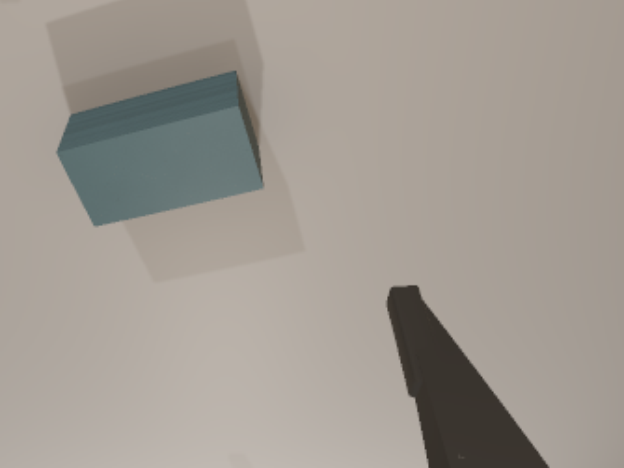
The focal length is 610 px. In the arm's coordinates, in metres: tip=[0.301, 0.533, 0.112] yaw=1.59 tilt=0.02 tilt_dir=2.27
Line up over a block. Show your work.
Block: pixel (162, 150)
Spot straight below the gripper: (191, 143)
Offset right in the picture ≈ -0.009 m
Offset up in the picture ≈ -0.002 m
Picture right, in the arm's axes = (cos(yaw), sin(yaw)) = (cos(1.59), sin(1.59)) = (-0.019, 1.000)
Picture up, in the arm's axes = (-sin(yaw), cos(yaw)) = (-1.000, -0.019)
Move = offset right · picture right + offset up · picture up = -0.009 · (-0.019, 1.000) + (-0.002) · (-1.000, -0.019) = (0.002, -0.009) m
Target = tip + move = (0.301, 0.533) + (0.002, -0.009) = (0.303, 0.524) m
Length of the move = √(0.002² + (-0.009)²) = 0.009 m
Already lined up (within 0.02 m)? 0.009 < 0.02, so yes
